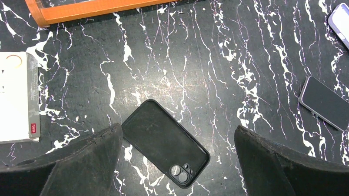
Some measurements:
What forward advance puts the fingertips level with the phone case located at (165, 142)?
~70 mm

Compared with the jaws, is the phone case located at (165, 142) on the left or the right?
left

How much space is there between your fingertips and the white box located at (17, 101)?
~214 mm

